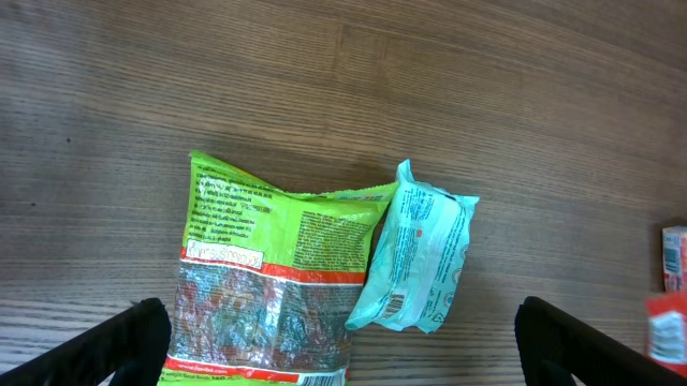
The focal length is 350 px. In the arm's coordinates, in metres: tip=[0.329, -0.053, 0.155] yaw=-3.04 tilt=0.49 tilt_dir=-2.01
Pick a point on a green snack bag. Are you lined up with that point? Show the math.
Green snack bag: at (275, 250)
Where the gripper would land: (286, 237)
Error right in the picture ≈ -0.007 m
Error up in the picture ≈ -0.008 m
Picture right, in the arm's axes = (cos(yaw), sin(yaw)) = (cos(-3.04), sin(-3.04)) = (-0.995, -0.101)
Picture up, in the arm's axes = (-sin(yaw), cos(yaw)) = (0.101, -0.995)
Move = error right * picture right + error up * picture up = -0.007 * (-0.995, -0.101) + (-0.008) * (0.101, -0.995) = (0.006, 0.009) m
Target = tip + move = (0.329, -0.053) + (0.006, 0.009) = (0.335, -0.044) m
Distance to move = sqrt(0.006^2 + 0.009^2) = 0.011 m
Lined up (within 0.02 m)? 0.011 < 0.02, so yes
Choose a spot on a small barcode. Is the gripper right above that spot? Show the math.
Small barcode: at (394, 306)
Where the gripper would land: (286, 237)
Error right in the picture ≈ 0.074 m
Error up in the picture ≈ -0.051 m
Picture right, in the arm's axes = (cos(yaw), sin(yaw)) = (cos(-3.04), sin(-3.04)) = (-0.995, -0.101)
Picture up, in the arm's axes = (-sin(yaw), cos(yaw)) = (0.101, -0.995)
Move = error right * picture right + error up * picture up = 0.074 * (-0.995, -0.101) + (-0.051) * (0.101, -0.995) = (-0.079, 0.043) m
Target = tip + move = (0.329, -0.053) + (-0.079, 0.043) = (0.250, -0.010) m
Distance to move = sqrt((-0.079)^2 + 0.043^2) = 0.090 m
Lined up (within 0.02 m)? 0.090 >= 0.02, so no
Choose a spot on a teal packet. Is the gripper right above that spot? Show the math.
Teal packet: at (409, 291)
Where the gripper would land: (286, 237)
Error right in the picture ≈ 0.085 m
Error up in the picture ≈ -0.041 m
Picture right, in the arm's axes = (cos(yaw), sin(yaw)) = (cos(-3.04), sin(-3.04)) = (-0.995, -0.101)
Picture up, in the arm's axes = (-sin(yaw), cos(yaw)) = (0.101, -0.995)
Move = error right * picture right + error up * picture up = 0.085 * (-0.995, -0.101) + (-0.041) * (0.101, -0.995) = (-0.089, 0.032) m
Target = tip + move = (0.329, -0.053) + (-0.089, 0.032) = (0.240, -0.021) m
Distance to move = sqrt((-0.089)^2 + 0.032^2) = 0.095 m
Lined up (within 0.02 m)? 0.095 >= 0.02, so no
